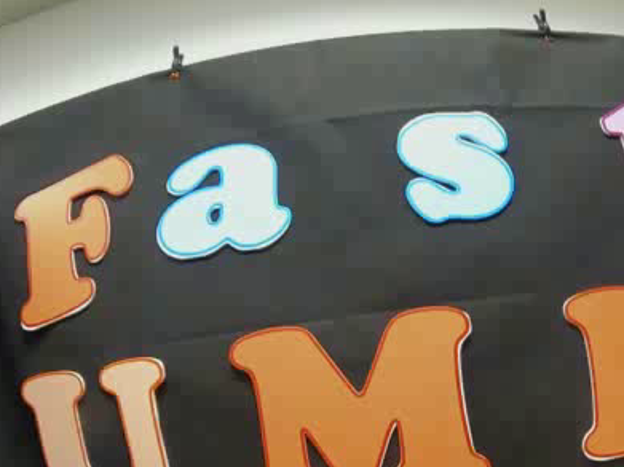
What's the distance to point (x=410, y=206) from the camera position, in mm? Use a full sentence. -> The z-distance from the camera to point (x=410, y=206) is 807 millimetres.
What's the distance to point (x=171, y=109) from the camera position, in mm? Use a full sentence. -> The z-distance from the camera to point (x=171, y=109) is 1001 millimetres.
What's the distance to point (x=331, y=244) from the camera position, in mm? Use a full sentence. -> The z-distance from the camera to point (x=331, y=244) is 803 millimetres.
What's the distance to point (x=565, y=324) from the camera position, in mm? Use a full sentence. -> The z-distance from the camera to point (x=565, y=324) is 684 millimetres.
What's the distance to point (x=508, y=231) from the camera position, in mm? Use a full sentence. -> The z-distance from the camera to point (x=508, y=231) is 758 millimetres.
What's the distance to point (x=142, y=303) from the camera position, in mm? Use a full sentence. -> The z-distance from the camera to point (x=142, y=303) is 833 millimetres.
